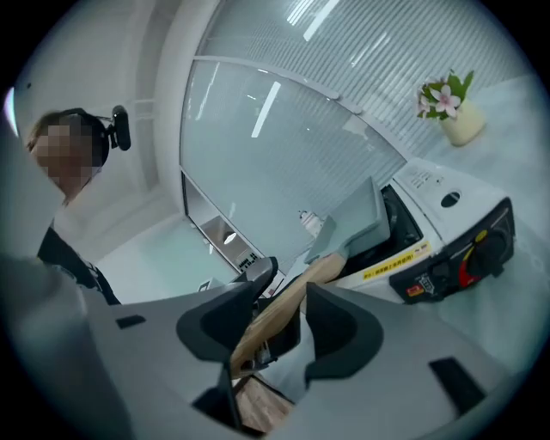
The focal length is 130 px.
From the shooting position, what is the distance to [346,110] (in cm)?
36.2

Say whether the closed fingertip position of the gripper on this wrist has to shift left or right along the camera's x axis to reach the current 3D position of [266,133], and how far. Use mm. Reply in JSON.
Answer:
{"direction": "left", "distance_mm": 49}

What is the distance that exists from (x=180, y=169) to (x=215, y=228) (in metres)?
1.534

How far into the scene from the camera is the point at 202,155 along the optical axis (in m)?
0.958

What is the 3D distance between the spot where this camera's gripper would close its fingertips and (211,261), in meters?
2.024

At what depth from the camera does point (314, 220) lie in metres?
0.525

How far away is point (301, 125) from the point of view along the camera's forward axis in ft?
1.595

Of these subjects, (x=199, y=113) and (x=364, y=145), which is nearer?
(x=364, y=145)

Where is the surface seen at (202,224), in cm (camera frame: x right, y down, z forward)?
(-139.3, 9.8, 219.5)

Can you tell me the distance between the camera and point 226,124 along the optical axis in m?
0.679

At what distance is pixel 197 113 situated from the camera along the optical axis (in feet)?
2.491

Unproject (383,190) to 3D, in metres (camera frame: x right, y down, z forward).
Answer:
(0.238, -0.065, 0.240)

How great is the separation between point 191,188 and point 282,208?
5.153 ft

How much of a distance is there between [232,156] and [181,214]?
1.800 m

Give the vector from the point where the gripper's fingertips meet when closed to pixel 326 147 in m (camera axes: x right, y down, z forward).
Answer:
(0.212, -0.354, 0.375)

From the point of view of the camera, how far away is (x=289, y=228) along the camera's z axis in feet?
2.711

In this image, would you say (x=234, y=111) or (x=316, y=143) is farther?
(x=234, y=111)

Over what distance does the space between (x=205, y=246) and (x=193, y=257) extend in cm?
25.3

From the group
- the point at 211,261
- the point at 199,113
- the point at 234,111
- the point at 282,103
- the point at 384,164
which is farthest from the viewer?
the point at 211,261

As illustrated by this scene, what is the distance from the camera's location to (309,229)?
1.762 feet

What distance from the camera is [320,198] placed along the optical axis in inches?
24.22

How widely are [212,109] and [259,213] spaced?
2.659 feet

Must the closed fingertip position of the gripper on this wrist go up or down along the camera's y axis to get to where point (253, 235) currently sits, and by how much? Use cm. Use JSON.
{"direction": "down", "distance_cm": 8.5}

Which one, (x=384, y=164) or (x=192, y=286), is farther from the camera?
(x=192, y=286)

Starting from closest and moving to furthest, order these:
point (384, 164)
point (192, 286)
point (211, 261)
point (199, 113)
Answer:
point (384, 164), point (199, 113), point (192, 286), point (211, 261)

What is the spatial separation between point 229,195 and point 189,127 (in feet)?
2.466

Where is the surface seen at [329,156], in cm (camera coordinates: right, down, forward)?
(21.8, -26.5, 49.5)
